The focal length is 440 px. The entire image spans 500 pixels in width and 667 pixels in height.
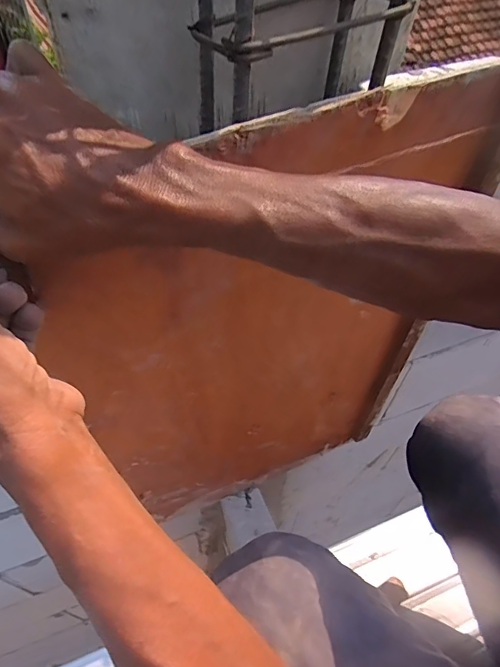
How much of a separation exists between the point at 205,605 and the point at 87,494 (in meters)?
0.093

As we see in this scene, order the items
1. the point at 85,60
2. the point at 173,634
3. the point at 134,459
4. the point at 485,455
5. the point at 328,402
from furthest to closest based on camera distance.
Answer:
the point at 328,402 → the point at 134,459 → the point at 485,455 → the point at 85,60 → the point at 173,634

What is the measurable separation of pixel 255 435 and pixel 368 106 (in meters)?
0.431

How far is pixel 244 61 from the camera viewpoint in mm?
290

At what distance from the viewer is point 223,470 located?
2.222ft

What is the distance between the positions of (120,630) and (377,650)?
0.202 metres

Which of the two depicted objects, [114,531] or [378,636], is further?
[378,636]

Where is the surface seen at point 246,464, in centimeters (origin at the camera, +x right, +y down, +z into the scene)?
(-0.7, 21.7, 69.7)

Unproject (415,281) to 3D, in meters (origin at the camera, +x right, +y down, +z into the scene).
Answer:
(0.098, -0.029, 0.272)

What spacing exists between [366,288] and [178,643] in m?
0.231

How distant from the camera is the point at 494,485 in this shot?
1.396 feet

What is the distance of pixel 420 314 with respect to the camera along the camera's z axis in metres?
0.298

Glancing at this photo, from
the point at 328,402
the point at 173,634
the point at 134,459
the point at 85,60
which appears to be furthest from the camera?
the point at 328,402

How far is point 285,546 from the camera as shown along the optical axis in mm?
332

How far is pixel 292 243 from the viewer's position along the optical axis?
0.258m

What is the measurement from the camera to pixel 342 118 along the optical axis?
33.4 centimetres

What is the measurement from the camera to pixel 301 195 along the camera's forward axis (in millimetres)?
259

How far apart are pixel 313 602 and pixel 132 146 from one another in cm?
32.0

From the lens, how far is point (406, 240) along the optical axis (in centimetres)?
25.9

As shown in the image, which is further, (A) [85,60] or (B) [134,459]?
(B) [134,459]

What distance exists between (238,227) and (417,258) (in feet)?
0.340

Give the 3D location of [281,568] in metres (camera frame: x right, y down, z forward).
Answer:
(0.023, 0.178, 0.311)

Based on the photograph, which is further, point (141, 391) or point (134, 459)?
point (134, 459)
